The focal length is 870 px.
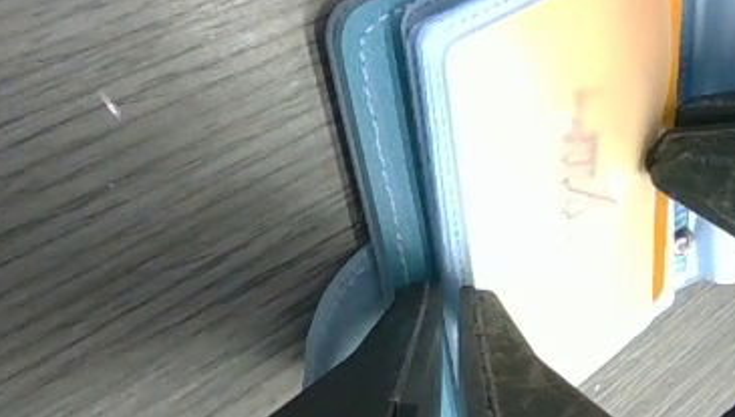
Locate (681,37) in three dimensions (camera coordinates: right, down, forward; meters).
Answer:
(0.059, -0.032, 0.157)

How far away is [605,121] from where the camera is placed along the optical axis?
0.152 m

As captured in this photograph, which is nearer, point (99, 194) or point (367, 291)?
point (99, 194)

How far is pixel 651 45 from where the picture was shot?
151mm

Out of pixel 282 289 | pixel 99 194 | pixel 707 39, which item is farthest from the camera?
pixel 707 39

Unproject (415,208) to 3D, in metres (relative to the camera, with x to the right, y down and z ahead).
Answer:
(0.008, 0.000, 0.138)

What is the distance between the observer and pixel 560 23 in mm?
135

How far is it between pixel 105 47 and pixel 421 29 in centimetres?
4.1

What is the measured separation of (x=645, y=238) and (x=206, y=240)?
9.4 centimetres

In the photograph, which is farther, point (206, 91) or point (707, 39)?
point (707, 39)

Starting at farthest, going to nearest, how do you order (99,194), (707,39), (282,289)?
(707,39) > (282,289) > (99,194)

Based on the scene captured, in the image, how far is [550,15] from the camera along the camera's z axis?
0.133 metres

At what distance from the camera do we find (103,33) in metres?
0.105

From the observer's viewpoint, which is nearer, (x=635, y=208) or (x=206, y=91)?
(x=206, y=91)

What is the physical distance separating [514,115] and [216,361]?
2.35 inches

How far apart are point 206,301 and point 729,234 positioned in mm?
102

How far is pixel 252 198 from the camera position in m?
0.127

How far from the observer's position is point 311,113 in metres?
0.127

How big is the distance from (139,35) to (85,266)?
3.1cm

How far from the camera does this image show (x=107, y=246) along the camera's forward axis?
11.7 cm

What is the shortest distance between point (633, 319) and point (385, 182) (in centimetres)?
8.0

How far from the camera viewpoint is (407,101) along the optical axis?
129mm

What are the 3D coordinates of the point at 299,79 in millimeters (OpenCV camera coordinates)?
(-9, -18, 123)
